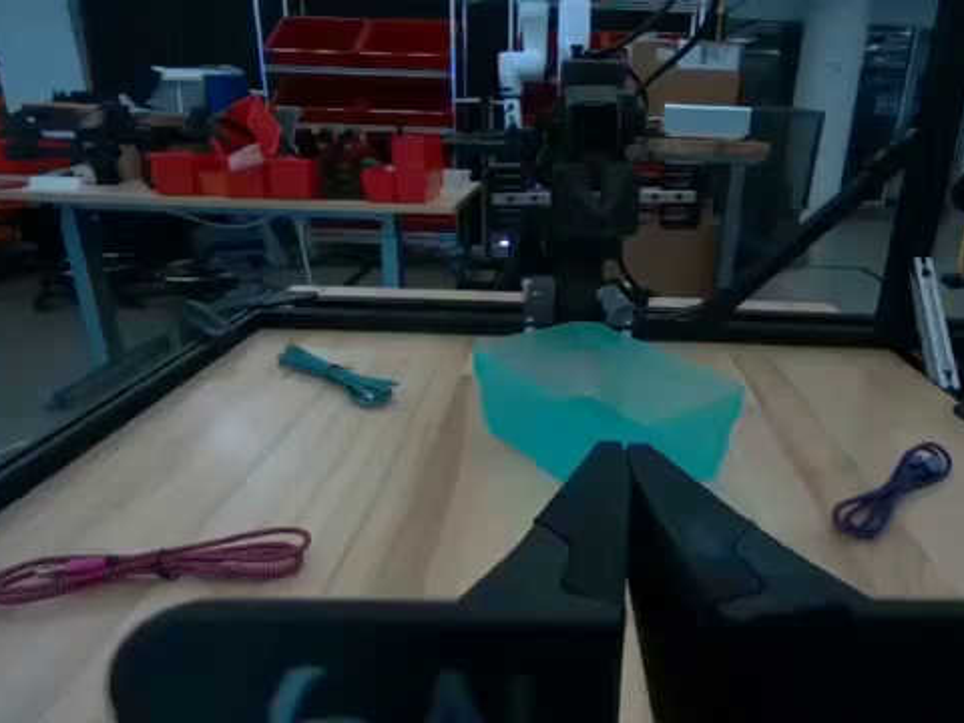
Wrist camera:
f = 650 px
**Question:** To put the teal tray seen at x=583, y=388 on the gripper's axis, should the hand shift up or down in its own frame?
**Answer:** down

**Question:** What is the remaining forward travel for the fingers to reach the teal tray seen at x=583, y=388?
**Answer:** 33.2 centimeters

